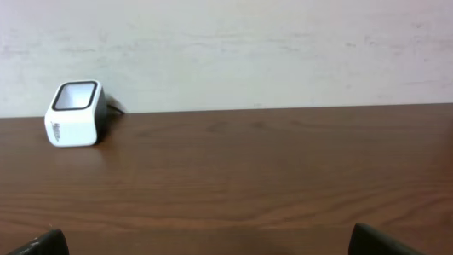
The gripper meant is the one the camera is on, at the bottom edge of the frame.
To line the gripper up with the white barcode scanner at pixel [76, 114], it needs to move 22.1 cm to the left.
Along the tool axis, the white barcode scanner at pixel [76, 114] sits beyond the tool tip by 38.3 cm.
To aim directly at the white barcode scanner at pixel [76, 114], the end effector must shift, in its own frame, down.
